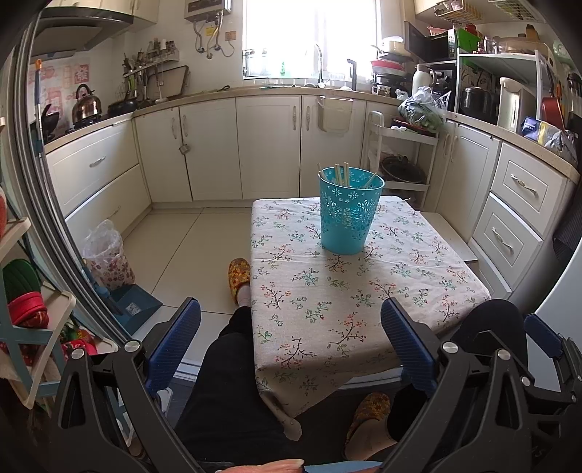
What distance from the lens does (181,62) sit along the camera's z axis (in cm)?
127.2

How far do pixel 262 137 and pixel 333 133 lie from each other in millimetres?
413

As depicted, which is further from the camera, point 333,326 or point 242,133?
point 242,133

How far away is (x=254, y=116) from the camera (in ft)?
3.736

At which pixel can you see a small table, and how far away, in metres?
[364, 291], 0.392 metres

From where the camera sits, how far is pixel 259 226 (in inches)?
22.03

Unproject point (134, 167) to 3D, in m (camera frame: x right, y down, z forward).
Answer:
(-1.066, -0.477, 1.216)

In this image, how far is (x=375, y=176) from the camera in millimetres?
450

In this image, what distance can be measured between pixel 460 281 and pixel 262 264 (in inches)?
17.21

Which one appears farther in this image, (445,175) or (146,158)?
(146,158)

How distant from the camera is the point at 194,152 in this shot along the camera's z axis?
1.263 m

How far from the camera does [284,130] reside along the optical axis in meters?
1.187

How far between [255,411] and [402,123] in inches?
48.48

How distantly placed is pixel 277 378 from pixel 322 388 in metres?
0.108

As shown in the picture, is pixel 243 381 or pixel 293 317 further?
pixel 293 317

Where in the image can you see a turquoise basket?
[349,214]

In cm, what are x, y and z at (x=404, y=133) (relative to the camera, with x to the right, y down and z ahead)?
(55.8, -50.0, 90.1)

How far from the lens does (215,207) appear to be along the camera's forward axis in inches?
59.57

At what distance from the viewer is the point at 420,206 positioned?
117.9 cm
